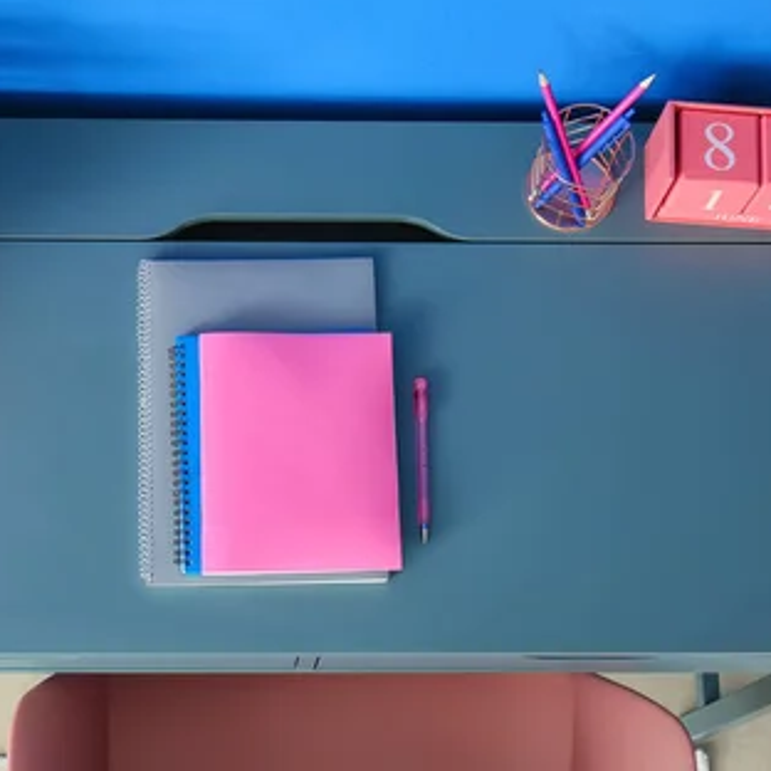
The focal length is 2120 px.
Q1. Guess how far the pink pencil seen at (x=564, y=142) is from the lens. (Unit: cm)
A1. 193.8

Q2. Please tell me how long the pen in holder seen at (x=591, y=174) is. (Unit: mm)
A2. 124

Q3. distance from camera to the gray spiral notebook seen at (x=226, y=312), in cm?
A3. 200.2

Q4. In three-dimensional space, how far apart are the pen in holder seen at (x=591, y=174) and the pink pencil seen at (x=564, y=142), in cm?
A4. 9.9

